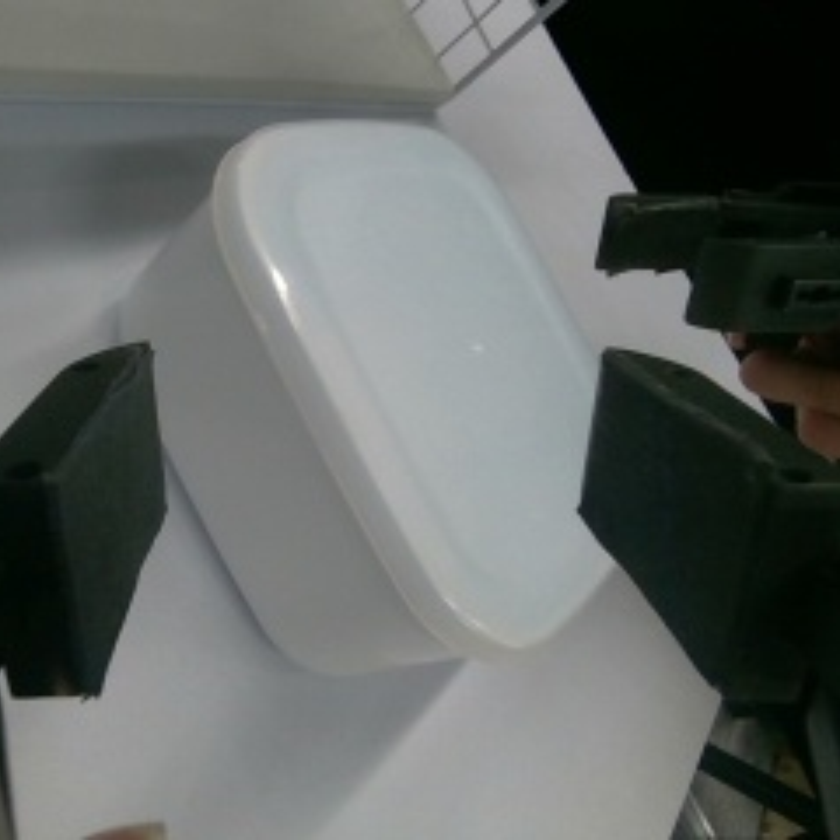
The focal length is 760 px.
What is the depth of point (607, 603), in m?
0.305
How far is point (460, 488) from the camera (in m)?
0.159
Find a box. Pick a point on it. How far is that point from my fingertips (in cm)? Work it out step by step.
Where the fingertips would meet: at (359, 387), depth ~ 10.8 cm
Box: at (407, 369), depth ~ 16.3 cm
Forward = object depth - fingertip depth = 16.3 - 10.8 = 5.5 cm
Right of the fingertips ~ 1.3 cm
Down from the fingertips ~ -0.6 cm
Straight-line distance = sqrt(forward**2 + right**2 + down**2) = sqrt(5.5**2 + 1.3**2 + (-0.6)**2) = 5.7 cm
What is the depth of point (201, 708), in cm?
17.2
